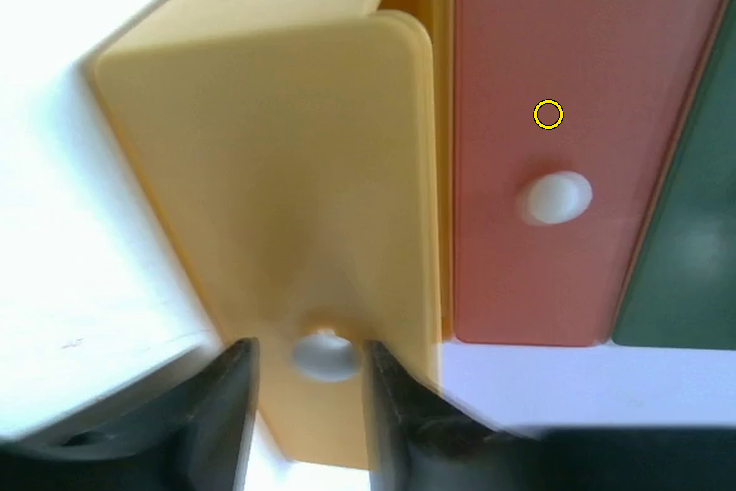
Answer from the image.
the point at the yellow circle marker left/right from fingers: right: 7.8 cm
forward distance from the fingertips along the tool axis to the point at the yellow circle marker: 6.6 cm
